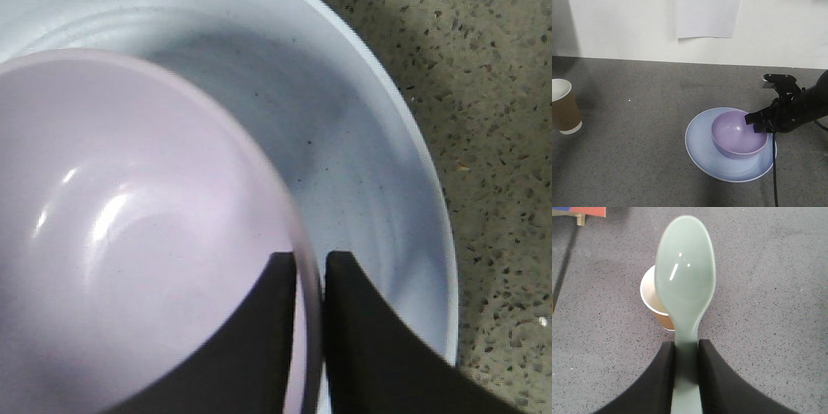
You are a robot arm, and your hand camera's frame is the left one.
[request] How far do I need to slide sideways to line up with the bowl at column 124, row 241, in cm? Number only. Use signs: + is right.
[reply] -6.5
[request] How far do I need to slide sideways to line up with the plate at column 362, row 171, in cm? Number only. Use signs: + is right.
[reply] +1.5
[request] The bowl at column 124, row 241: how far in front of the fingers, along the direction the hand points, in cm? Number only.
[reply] 5.0
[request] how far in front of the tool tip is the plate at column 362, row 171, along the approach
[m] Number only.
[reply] 0.036
